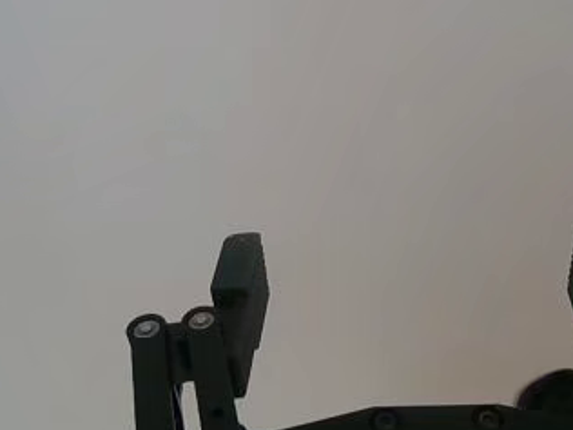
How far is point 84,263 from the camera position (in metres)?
0.462

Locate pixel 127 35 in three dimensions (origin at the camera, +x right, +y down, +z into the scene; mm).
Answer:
(-86, -99, 407)

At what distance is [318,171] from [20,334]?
21.3 centimetres

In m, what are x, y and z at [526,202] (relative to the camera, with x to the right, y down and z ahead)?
(0.147, -0.008, 0.424)

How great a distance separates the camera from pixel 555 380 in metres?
0.303

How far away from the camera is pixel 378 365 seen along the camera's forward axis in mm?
458

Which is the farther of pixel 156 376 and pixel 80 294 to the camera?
pixel 80 294

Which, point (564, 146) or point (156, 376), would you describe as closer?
point (156, 376)

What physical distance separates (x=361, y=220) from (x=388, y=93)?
0.264 ft

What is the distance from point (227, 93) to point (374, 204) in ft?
0.357

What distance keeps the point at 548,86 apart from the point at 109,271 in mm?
288

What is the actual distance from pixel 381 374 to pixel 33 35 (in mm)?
287

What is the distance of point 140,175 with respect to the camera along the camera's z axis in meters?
0.441

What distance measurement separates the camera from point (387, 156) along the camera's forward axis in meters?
0.426

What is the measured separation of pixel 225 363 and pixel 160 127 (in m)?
0.292

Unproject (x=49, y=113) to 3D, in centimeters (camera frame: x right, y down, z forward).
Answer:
(-13.2, -5.8, 42.8)

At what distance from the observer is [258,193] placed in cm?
43.9

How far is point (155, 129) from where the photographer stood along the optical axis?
0.427 meters

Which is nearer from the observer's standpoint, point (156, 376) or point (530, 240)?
point (156, 376)

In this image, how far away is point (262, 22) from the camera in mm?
397

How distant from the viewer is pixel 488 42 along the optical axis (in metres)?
0.390
